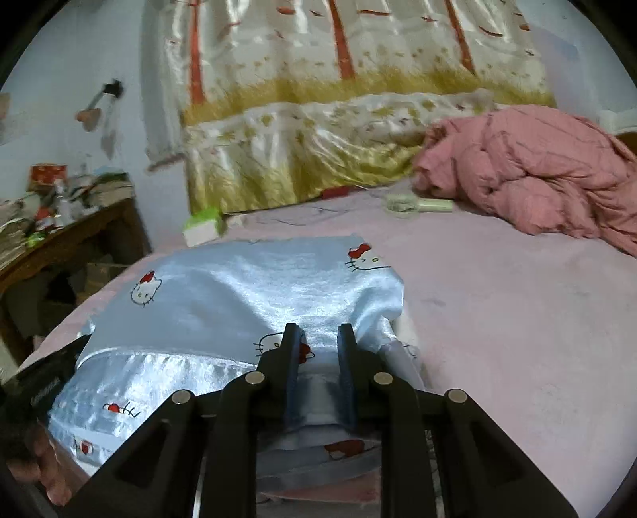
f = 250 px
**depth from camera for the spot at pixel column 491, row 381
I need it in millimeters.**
140 mm

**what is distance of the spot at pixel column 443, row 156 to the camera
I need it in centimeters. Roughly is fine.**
46 cm

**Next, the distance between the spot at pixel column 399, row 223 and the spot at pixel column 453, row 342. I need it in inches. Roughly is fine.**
13 in

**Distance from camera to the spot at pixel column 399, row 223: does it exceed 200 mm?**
yes

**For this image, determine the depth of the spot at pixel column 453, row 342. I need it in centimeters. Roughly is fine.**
19 cm

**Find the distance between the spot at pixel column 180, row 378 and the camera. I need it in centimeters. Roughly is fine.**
11 cm

